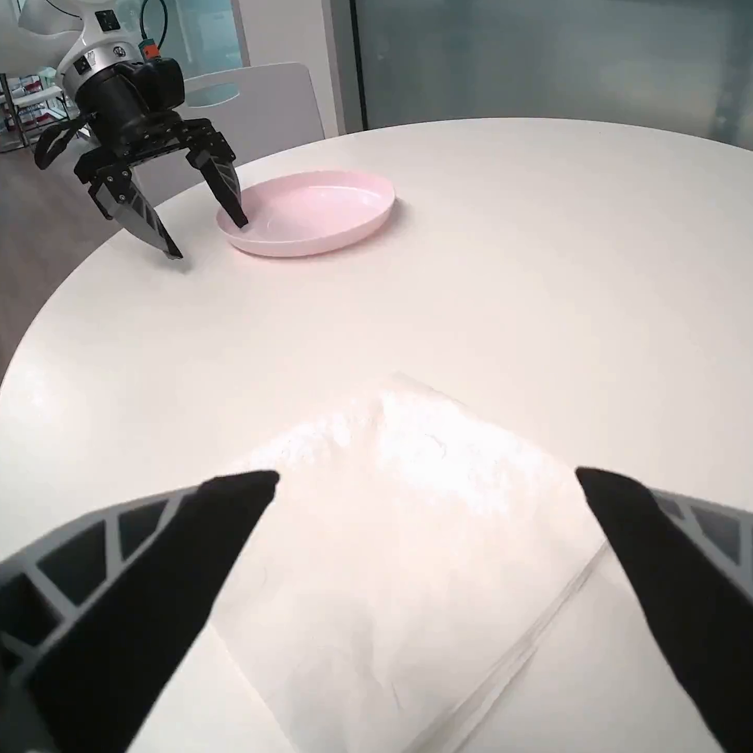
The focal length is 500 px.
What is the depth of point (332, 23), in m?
1.194
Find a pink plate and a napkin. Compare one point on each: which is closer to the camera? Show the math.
Pink plate: at (315, 211), depth ≈ 54.3 cm
Napkin: at (412, 558), depth ≈ 22.8 cm
Depths: 22.8 < 54.3
Closer: napkin
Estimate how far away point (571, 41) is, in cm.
89.4
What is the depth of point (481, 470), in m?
0.266
